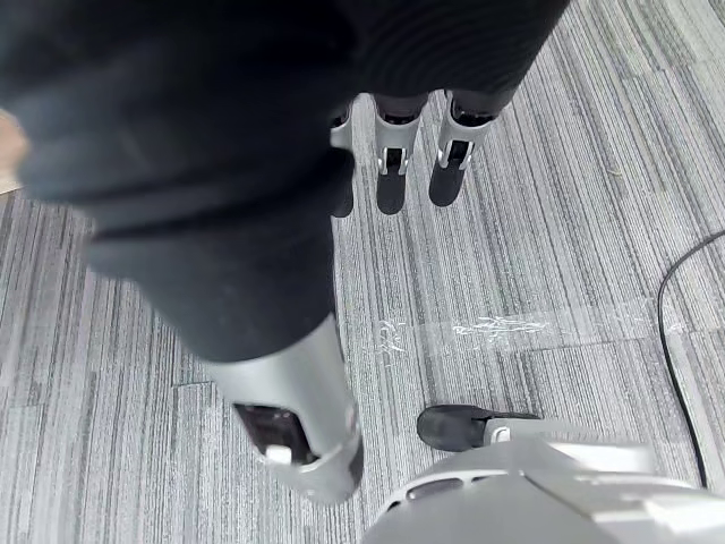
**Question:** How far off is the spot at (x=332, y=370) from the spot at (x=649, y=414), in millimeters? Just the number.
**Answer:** 622

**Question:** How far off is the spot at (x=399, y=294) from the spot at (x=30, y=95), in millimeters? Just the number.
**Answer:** 594

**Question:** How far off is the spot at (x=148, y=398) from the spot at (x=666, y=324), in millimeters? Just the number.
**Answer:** 919

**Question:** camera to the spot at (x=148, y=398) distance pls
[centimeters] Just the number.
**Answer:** 70.4

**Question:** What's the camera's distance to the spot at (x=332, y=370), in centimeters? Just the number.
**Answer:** 6.0

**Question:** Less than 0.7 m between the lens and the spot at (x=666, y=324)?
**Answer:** Yes.

